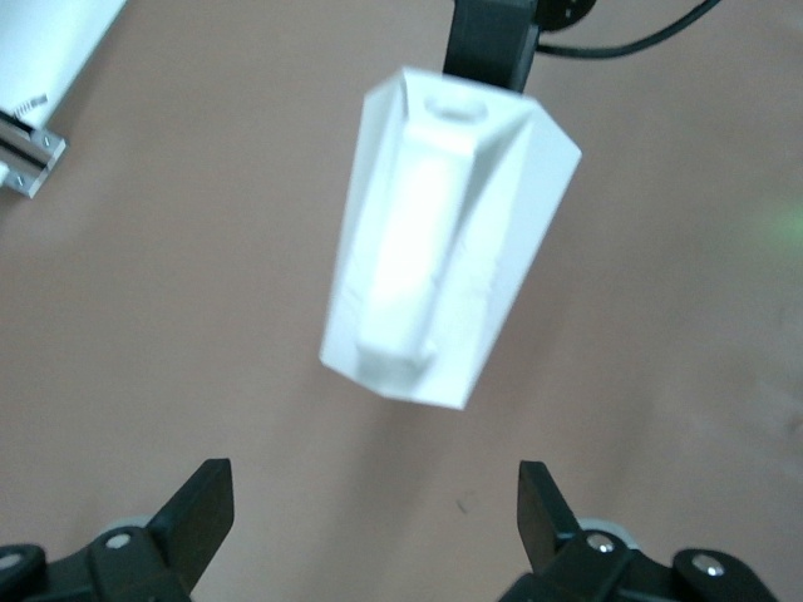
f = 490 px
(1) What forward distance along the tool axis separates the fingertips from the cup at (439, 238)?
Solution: roughly 4.2 cm
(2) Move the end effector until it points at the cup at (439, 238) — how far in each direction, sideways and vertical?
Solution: right: 2.4 cm, up: 8.6 cm
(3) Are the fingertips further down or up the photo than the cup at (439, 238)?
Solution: down
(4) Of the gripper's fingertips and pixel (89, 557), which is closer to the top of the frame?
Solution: the gripper's fingertips
